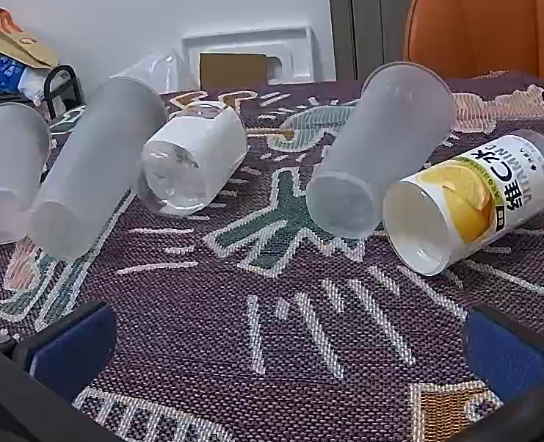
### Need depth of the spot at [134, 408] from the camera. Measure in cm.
approx. 27.3 cm

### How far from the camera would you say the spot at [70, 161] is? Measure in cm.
approx. 41.1 cm

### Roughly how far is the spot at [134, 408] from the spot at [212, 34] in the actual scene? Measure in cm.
approx. 171.5 cm

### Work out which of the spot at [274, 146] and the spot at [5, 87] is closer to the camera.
the spot at [274, 146]

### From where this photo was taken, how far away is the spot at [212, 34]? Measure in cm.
approx. 181.3 cm

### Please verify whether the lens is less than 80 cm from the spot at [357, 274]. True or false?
true

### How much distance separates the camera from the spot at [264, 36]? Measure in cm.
approx. 178.1 cm

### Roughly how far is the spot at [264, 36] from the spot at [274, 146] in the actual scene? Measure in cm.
approx. 137.7 cm

